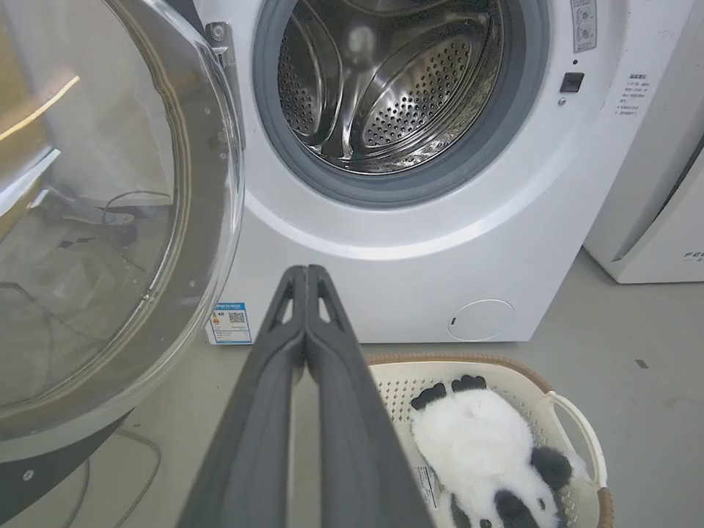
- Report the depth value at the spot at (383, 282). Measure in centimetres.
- 59.1 cm
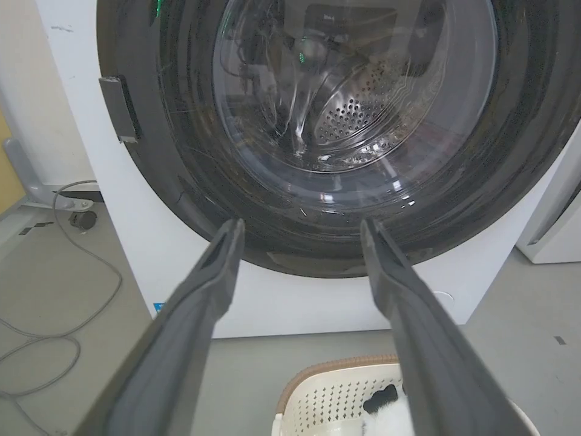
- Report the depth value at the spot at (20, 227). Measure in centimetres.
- 90.7 cm
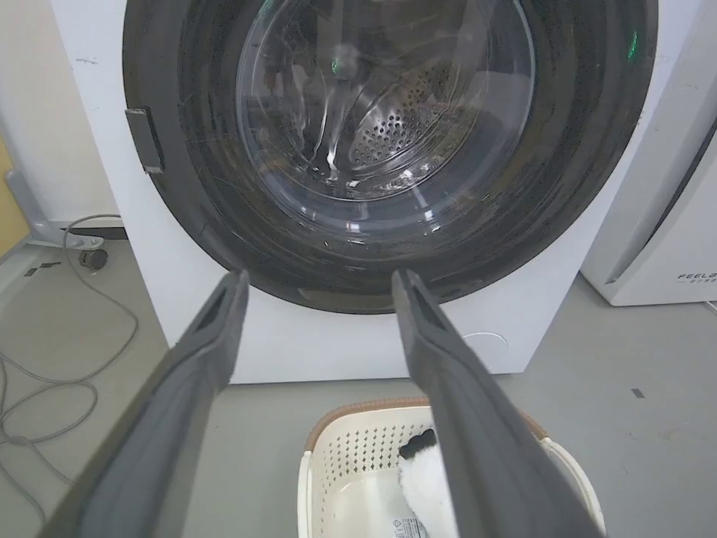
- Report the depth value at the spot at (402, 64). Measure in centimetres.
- 38.4 cm
